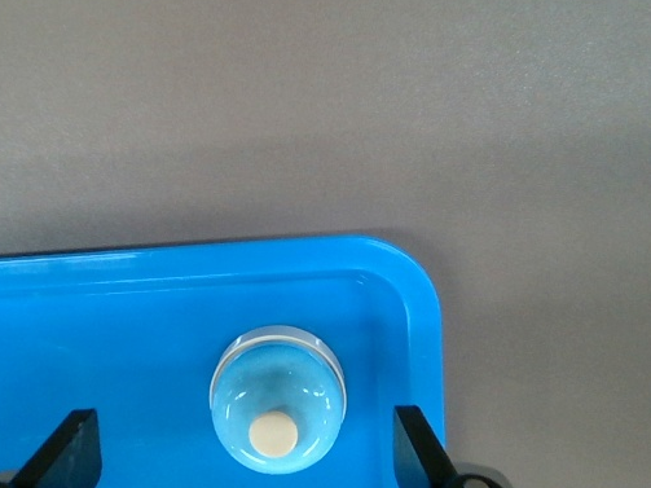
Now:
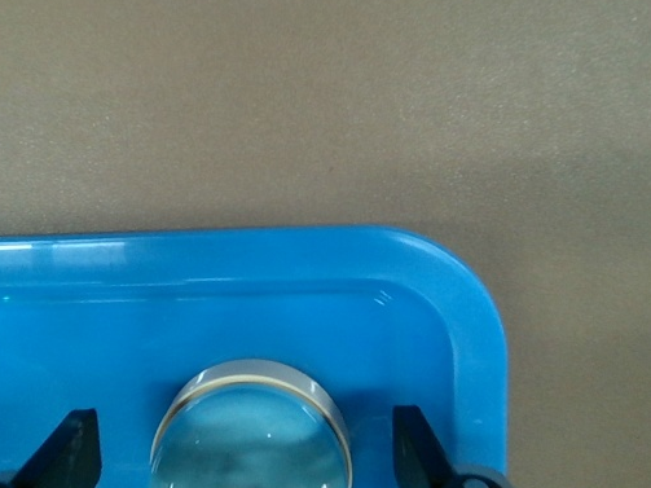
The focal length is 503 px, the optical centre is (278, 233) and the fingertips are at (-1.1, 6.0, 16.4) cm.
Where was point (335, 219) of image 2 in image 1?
[329, 228]
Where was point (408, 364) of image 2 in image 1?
[380, 325]
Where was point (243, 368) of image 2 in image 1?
[268, 331]
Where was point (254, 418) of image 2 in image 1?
[279, 363]
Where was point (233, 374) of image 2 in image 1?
[262, 336]
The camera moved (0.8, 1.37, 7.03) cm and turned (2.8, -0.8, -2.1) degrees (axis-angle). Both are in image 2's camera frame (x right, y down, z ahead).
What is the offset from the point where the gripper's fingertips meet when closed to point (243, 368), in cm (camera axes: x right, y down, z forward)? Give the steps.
In image 1: (268, 331)
Lens distortion: small
Without the rotation = (268, 331) rotated by (-2.8, 0.8, 2.1) degrees = (271, 356)
Shift in x = 271 - 243 = 28 px
Pixels from centre = 271 - 278 = -7 px
Depth = (focal length * move right - pixels from centre * move ahead) / shift = (503 * 0.8 - (-7) * 7.03) / 28 = (402.4 - (-49.21)) / 28 = 451.61 / 28 = 16.1 cm
Right of the camera = (x - centre x) * depth / focal length = (243 - 278) * 16.1 / 503 = -1.1 cm
Down from the camera = (y - centre y) * depth / focal length = (368 - 233) * 16.1 / 503 = 4.3 cm
Offset = (right, down, depth) - fingertips = (-1.1, 4.3, 16.1) - (-1.1, 6.0, 16.4) = (0.0, -1.7, -0.3) cm
Between the fingers? maybe
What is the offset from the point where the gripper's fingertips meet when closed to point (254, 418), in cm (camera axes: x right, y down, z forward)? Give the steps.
In image 1: (279, 363)
Lens distortion: small
Without the rotation = (279, 363) rotated by (-2.8, 0.8, 2.1) degrees = (281, 390)
Shift in y = 390 - 418 = -28 px
Pixels from centre = 390 - 233 = 157 px
Depth = (focal length * move down - pixels from centre * move ahead) / shift = (503 * 1.37 - 157 * 7.03) / (-28) = (689.11 - 1103.71) / (-28) = -414.6 / (-28) = 14.8 cm
Right of the camera = (x - centre x) * depth / focal length = (254 - 278) * 14.8 / 503 = -0.7 cm
Down from the camera = (y - centre y) * depth / focal length = (418 - 233) * 14.8 / 503 = 5.4 cm
Offset = (right, down, depth) - fingertips = (-0.7, 5.4, 14.8) - (-1.1, 6.0, 16.4) = (0.4, -0.6, -1.6) cm
Between the fingers? yes
